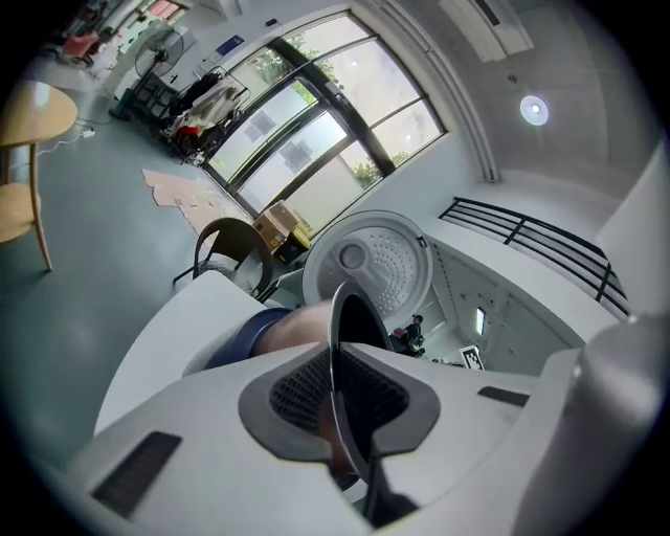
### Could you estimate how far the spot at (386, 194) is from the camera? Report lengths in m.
3.46 m

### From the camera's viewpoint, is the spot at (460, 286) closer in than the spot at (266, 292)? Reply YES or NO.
NO

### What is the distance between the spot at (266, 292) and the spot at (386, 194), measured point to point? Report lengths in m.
3.48 m

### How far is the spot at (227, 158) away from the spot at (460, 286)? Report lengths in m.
6.95 m

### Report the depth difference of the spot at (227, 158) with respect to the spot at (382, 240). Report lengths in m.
2.44 m

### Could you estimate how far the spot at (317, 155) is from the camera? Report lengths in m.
3.11 m

